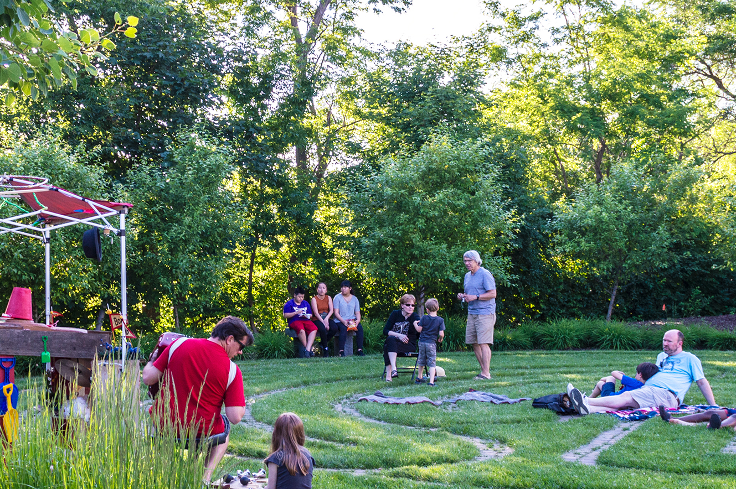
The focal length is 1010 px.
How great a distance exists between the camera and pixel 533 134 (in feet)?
112

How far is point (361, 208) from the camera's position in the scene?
935 inches

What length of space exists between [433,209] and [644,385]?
10.9m

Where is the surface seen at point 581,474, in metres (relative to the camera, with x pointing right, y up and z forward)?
(1.66, -1.83, 8.38)

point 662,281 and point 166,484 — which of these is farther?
point 662,281

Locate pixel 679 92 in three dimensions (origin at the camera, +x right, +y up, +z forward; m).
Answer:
(9.86, 4.93, 34.34)

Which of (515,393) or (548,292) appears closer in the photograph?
(515,393)

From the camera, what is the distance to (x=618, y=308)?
91.4 feet

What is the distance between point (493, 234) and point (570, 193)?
11.4 meters

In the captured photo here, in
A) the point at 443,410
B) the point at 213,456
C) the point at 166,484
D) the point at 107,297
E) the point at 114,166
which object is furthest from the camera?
the point at 114,166

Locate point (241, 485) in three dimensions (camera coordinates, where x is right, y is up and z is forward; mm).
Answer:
(-951, -1806, 7499)

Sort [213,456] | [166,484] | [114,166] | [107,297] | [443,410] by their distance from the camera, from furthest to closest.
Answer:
[114,166], [107,297], [443,410], [213,456], [166,484]

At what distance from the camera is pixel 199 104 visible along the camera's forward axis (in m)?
25.5

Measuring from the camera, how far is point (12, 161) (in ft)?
60.4

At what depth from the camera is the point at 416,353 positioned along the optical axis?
1805 centimetres

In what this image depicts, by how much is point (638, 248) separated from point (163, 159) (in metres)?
11.9

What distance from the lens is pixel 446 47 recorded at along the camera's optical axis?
31615mm

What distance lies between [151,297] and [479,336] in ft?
28.8

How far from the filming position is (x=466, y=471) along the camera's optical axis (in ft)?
28.1

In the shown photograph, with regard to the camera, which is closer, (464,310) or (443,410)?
(443,410)

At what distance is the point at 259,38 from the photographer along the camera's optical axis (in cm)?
2750

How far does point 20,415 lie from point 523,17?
32098 millimetres

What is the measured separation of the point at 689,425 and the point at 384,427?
3259 mm
